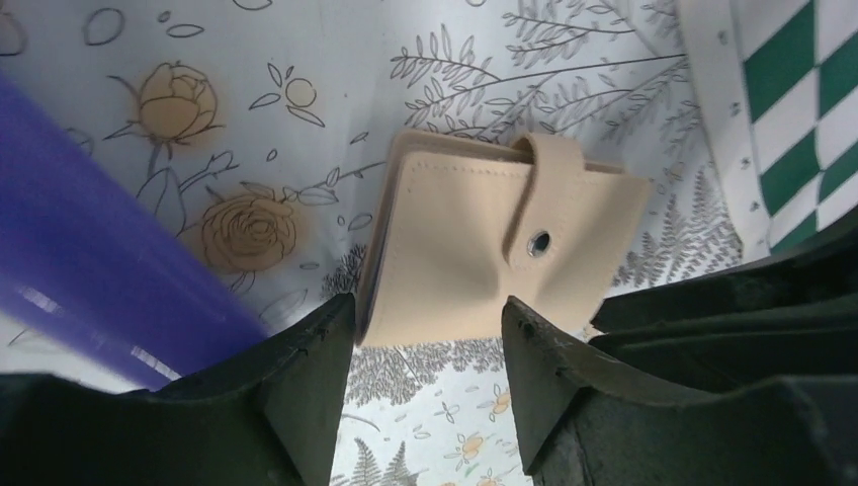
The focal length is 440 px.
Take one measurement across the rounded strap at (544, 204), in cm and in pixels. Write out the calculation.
Real size ≈ 4.5 cm
Edges: (540, 265), (550, 135)
Apparent size = √((550 - 540)² + (265 - 135)²) = 130 px
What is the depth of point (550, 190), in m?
0.140
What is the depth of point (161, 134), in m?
0.106
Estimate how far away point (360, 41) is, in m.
0.114
